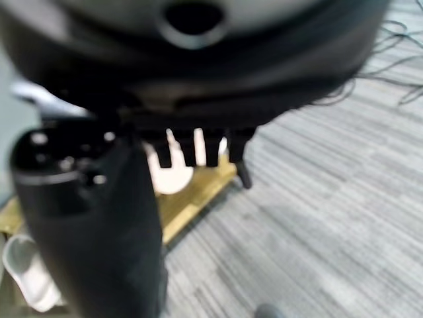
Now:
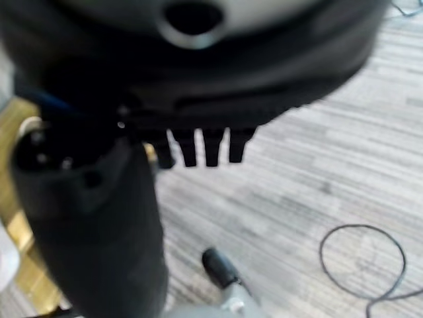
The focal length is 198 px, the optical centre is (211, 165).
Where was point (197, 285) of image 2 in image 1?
out of view
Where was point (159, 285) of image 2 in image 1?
on the gripper
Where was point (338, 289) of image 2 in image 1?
out of view
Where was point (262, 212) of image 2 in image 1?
[350, 278]
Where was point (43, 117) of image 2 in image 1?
on the gripper
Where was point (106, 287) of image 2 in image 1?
on the gripper
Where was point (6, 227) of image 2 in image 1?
hidden
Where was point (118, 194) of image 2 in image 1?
on the gripper
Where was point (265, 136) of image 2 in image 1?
[369, 183]
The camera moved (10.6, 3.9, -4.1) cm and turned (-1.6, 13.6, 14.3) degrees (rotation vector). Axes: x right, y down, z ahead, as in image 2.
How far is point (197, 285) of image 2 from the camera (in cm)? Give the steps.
In image 1: out of view, so can't triangulate
Estimated depth ≈ 52.8 cm
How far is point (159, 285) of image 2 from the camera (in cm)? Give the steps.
In image 1: it moves with the camera, so can't triangulate
Estimated depth ≈ 9.7 cm
